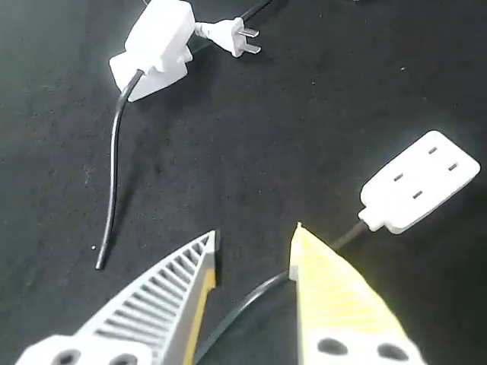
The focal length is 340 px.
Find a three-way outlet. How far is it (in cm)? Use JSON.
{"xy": [421, 182], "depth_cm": 15.2}
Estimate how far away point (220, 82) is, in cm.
21.3
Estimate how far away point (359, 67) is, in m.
0.194
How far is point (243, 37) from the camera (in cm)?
20.7
